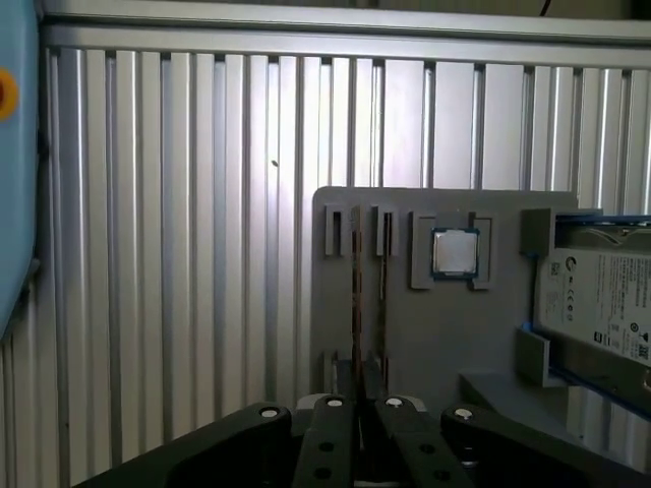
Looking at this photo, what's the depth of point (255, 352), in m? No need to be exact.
0.31 m

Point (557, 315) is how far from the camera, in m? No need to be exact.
0.28 m

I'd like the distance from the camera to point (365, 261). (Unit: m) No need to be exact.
0.30 m

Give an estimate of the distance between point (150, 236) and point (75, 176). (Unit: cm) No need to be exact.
7 cm

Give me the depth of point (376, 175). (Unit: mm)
307 mm

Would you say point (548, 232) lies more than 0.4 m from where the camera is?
no

